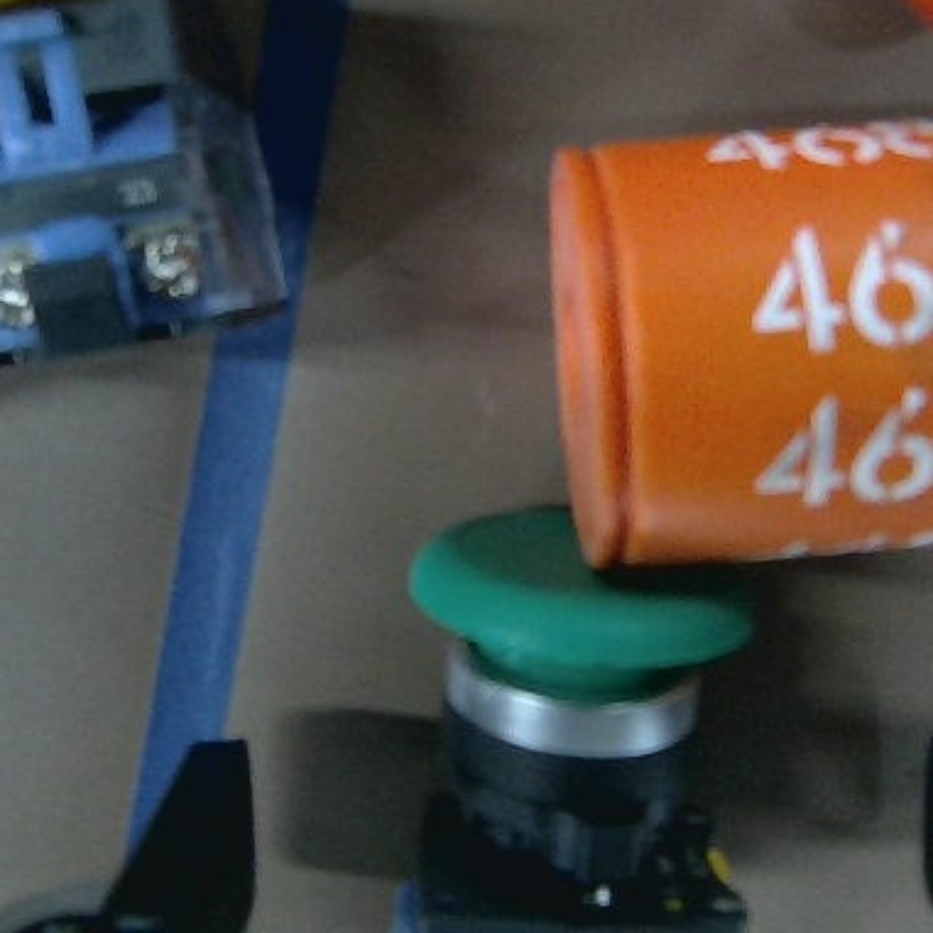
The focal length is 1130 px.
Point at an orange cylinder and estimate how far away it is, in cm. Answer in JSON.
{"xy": [885, 334], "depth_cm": 10.2}
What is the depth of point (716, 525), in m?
0.108
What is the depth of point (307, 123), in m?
0.143
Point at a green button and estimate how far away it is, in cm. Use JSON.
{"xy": [569, 633], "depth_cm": 11.3}
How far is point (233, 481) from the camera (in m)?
0.145
